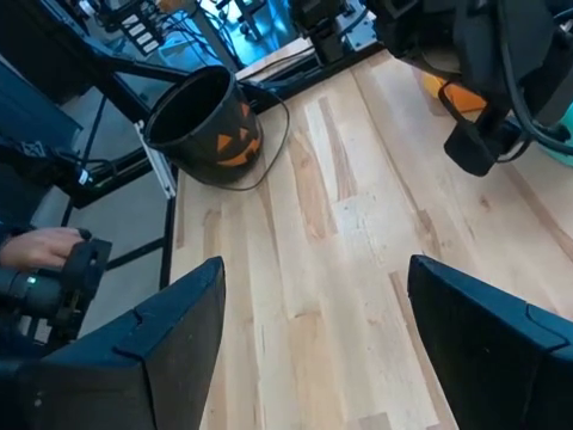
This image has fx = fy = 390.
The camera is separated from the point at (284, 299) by 49 cm.
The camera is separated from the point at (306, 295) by 48 cm.
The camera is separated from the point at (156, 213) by 226 cm.
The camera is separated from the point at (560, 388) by 6 cm.
